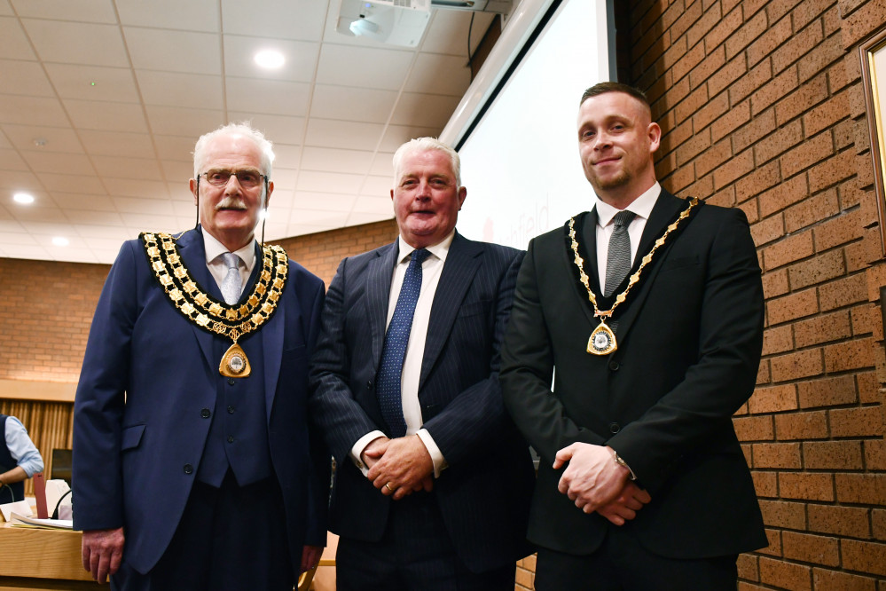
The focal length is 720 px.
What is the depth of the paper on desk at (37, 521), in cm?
212.7
